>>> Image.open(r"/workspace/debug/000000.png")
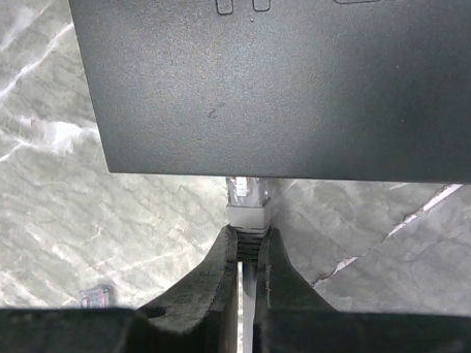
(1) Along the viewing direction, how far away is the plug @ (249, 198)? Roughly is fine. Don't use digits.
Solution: five inches
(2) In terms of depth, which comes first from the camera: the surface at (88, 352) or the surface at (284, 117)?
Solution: the surface at (88, 352)
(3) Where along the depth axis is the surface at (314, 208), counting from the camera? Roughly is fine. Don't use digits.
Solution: six inches
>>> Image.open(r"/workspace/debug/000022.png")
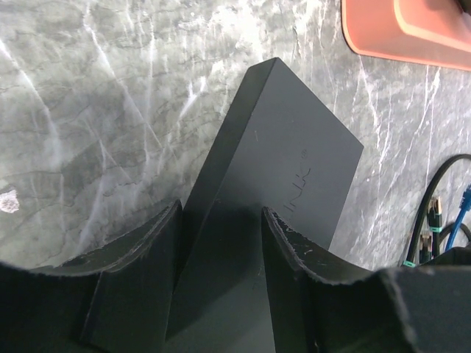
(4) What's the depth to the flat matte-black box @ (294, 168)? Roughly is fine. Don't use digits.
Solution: seven inches
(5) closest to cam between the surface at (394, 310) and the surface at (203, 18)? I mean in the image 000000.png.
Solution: the surface at (203, 18)
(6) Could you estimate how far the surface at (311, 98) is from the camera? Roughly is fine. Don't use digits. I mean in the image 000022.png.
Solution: seven inches
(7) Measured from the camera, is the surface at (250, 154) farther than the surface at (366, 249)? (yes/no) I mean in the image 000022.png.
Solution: no
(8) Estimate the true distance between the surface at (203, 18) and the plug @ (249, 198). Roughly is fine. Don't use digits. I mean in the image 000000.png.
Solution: two inches
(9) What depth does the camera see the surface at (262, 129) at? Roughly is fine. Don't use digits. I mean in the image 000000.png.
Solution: four inches
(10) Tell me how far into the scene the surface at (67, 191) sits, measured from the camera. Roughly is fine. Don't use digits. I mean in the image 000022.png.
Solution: five inches
